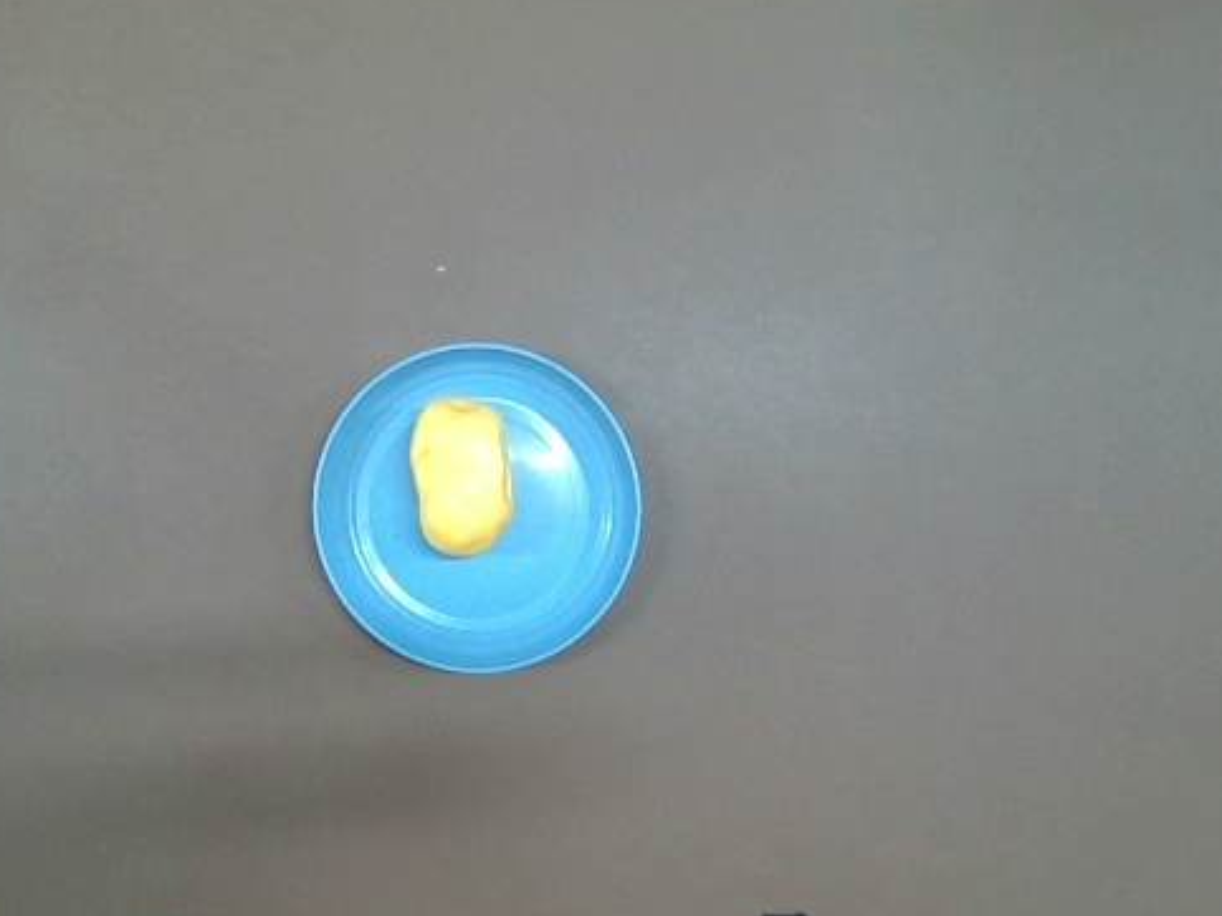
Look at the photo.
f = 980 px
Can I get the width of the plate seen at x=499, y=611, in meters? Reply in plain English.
The true width of the plate seen at x=499, y=611 is 0.196 m.

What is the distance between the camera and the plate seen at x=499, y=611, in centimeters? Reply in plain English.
In this image, the depth of the plate seen at x=499, y=611 is roughly 60.5 cm.

